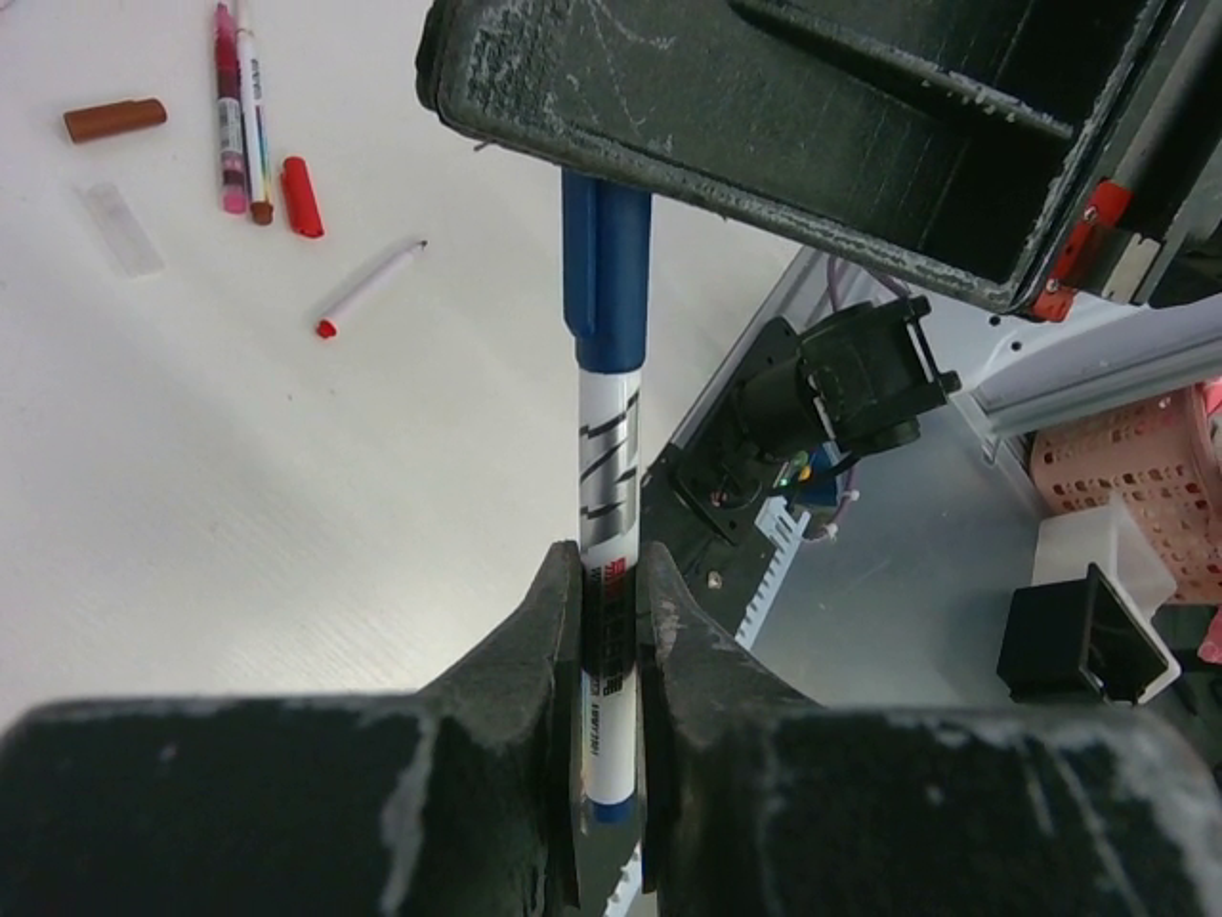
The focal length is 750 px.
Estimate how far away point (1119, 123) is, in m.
0.09
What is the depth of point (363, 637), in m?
0.34
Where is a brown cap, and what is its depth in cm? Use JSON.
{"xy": [111, 119], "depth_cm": 32.5}
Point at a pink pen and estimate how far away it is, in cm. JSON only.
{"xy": [226, 29], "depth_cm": 37.4}
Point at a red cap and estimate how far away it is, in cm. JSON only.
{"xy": [294, 176], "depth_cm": 37.3}
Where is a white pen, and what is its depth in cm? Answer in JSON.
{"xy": [358, 291], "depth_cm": 38.3}
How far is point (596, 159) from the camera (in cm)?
8.8
